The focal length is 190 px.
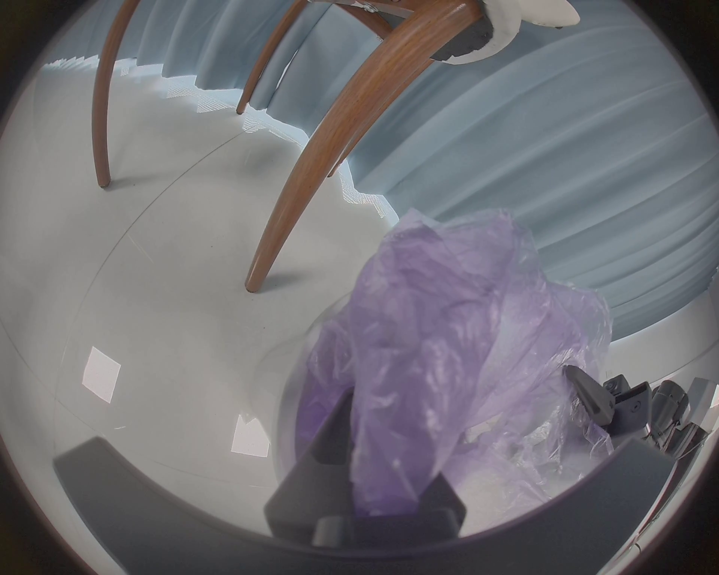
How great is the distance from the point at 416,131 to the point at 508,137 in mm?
256

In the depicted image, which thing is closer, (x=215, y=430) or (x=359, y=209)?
(x=215, y=430)

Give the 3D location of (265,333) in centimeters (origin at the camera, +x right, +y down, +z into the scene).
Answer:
(-15.9, 7.6, 30.6)

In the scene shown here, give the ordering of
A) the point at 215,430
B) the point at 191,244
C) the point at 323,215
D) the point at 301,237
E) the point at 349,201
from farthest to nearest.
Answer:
1. the point at 349,201
2. the point at 323,215
3. the point at 301,237
4. the point at 191,244
5. the point at 215,430

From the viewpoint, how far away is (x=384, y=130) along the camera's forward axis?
0.462 m

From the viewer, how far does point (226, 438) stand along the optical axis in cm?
20.9

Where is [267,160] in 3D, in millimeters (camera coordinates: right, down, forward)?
(-236, -334, 419)

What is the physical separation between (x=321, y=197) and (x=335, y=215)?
2.57 inches

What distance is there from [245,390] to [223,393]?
0.112 feet

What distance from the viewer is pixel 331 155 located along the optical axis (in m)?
0.128

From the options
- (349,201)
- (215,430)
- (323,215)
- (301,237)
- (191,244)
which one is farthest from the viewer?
(349,201)

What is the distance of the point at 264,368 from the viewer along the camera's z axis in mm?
285

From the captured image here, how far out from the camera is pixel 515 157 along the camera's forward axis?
14.06 inches

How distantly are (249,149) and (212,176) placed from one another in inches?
5.67

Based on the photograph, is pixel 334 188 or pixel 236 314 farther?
pixel 334 188

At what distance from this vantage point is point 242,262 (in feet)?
1.037

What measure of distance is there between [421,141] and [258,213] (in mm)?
441

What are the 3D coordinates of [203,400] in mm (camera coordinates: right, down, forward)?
(-227, 164, 211)

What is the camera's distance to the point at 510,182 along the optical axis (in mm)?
474

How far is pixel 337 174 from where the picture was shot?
57.8cm

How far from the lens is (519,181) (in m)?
0.454

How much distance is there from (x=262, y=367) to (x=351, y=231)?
0.400 m
